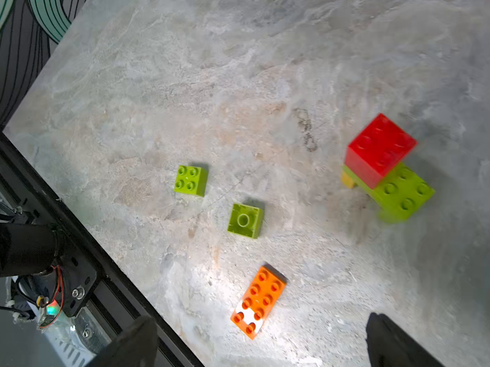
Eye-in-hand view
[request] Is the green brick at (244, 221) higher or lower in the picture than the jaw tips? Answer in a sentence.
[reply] In the picture, the green brick at (244, 221) appears higher than the jaw tips.
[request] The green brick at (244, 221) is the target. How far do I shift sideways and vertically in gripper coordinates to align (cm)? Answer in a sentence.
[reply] The alignment correction needed for the green brick at (244, 221) in the tool frame is 1.5 centimeters to the left and 5.4 centimeters down.
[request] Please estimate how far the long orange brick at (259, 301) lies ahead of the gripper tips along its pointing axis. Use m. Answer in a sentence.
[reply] The fingertips would draw level with the long orange brick at (259, 301) after a forward move of 0.112 meters.
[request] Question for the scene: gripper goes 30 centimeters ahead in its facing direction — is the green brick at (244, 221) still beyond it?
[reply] No
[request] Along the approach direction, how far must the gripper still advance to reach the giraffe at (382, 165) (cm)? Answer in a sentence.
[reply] In the gripper's forward direction, the gap from the tips to the giraffe at (382, 165) measures 8.4 centimeters.
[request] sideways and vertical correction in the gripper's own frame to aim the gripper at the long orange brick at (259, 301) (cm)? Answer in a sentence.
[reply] The alignment correction needed for the long orange brick at (259, 301) in the tool frame is 0.1 centimeters to the right and 11.7 centimeters down.
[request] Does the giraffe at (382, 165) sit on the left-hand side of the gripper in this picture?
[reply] No
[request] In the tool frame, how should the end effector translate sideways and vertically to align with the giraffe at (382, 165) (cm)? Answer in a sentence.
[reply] In the gripper's own frame, pointing the fingers straight at the giraffe at (382, 165) calls for a shift of 8.2 centimeters to the right and 3.5 centimeters up.
